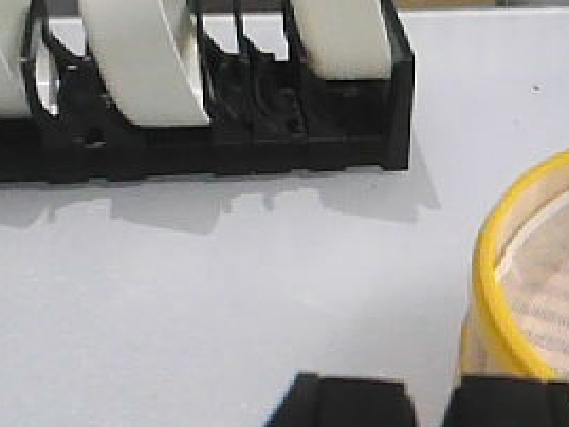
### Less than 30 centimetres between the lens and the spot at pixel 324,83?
no

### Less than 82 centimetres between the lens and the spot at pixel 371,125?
yes

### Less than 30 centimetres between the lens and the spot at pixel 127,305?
no

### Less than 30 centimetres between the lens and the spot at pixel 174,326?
no

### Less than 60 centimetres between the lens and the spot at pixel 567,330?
yes

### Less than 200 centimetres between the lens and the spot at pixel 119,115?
yes

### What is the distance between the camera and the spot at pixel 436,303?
It's about 54.9 centimetres away.

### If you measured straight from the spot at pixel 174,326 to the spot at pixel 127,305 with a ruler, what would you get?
Roughly 3.0 centimetres.

